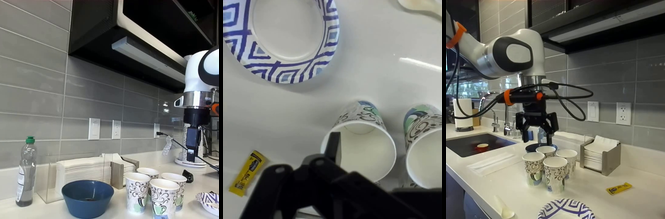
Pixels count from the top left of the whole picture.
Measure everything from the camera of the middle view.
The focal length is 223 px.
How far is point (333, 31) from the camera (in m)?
0.281
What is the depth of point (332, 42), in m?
0.286
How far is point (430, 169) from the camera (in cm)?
26.7
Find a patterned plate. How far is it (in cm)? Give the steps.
Position in the image: (285, 71)
Edges: (224, 42), (338, 42)
Size in pixels = 338 - 224 = 114 px
Actual size: about 14.7 cm
Depth = focal length * actual size / size in pixels = 223 * 14.7 / 114 = 28.8 cm
